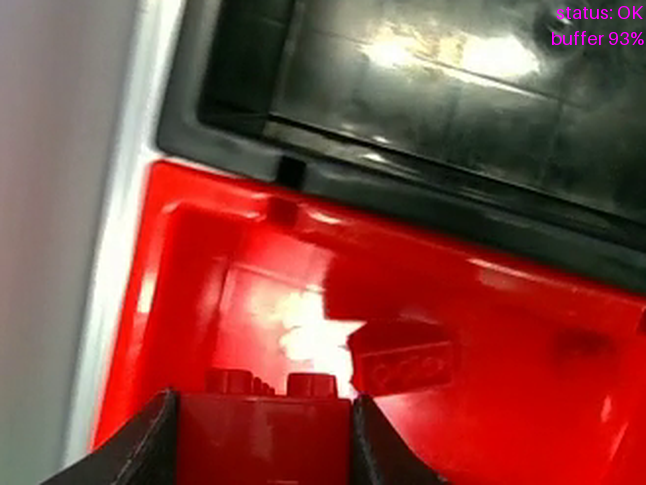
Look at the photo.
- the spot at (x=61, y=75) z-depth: 24.9 centimetres
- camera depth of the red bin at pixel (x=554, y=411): 25.8 centimetres
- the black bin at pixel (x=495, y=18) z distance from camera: 24.2 centimetres
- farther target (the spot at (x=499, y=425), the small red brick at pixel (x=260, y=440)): the spot at (x=499, y=425)
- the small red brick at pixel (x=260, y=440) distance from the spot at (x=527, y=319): 14.3 centimetres
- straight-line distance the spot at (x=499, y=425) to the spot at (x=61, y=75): 18.6 centimetres
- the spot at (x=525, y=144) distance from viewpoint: 24.6 centimetres
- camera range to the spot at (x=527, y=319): 25.3 centimetres
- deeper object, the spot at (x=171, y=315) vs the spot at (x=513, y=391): the spot at (x=513, y=391)
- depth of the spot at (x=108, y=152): 28.0 centimetres
